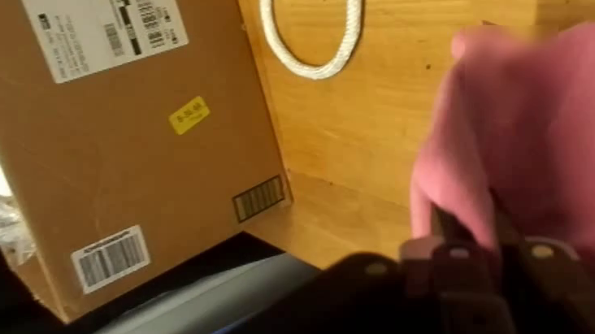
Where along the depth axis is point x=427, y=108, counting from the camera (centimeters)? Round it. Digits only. 56
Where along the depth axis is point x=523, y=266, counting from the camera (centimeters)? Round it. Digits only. 12
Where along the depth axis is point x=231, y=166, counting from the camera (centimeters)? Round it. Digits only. 75
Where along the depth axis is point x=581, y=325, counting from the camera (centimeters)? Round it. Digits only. 9
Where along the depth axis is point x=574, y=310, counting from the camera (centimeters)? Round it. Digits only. 10
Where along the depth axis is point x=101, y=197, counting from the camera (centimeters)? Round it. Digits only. 66
